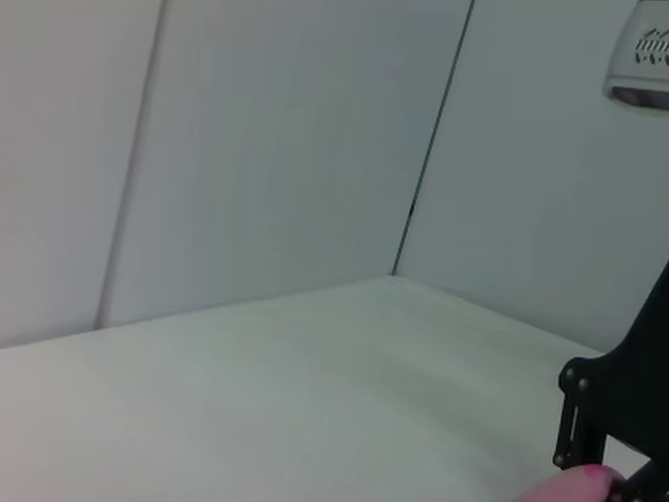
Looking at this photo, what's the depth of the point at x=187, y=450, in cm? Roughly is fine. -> roughly 48 centimetres
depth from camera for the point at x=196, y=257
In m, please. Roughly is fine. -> roughly 0.66 metres
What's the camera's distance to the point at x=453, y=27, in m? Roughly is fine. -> roughly 0.87 metres
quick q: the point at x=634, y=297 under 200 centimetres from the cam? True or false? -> true
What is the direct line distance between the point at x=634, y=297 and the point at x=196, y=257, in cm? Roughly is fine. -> roughly 40 centimetres
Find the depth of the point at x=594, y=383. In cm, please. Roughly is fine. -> roughly 42 centimetres
